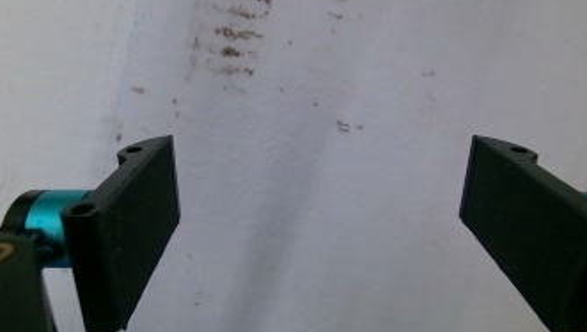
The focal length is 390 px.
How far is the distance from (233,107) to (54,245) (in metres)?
0.164

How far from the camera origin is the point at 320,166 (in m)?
0.234

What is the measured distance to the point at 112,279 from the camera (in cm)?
7.1

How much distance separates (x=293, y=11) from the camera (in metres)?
0.222

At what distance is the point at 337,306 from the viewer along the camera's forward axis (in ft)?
0.803

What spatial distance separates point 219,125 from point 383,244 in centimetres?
12.4

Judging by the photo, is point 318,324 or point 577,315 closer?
point 577,315

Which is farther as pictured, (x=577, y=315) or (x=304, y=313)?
(x=304, y=313)

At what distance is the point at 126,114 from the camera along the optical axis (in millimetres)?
231

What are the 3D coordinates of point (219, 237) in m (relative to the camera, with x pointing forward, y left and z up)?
(0.240, 0.046, -0.044)

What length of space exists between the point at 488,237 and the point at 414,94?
14.5 centimetres

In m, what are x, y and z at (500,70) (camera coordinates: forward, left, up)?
(0.225, -0.122, 0.056)

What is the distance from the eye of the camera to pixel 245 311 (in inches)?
9.70

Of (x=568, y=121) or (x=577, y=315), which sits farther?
(x=568, y=121)

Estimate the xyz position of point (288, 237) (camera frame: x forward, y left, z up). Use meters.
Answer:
(0.240, 0.003, -0.044)

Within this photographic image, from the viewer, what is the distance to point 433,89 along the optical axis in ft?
0.744

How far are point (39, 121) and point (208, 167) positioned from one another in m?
0.109

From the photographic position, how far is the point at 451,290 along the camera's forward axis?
0.794ft

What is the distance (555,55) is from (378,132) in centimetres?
11.2

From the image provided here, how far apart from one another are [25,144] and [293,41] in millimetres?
179

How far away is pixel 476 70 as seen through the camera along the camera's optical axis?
225 millimetres
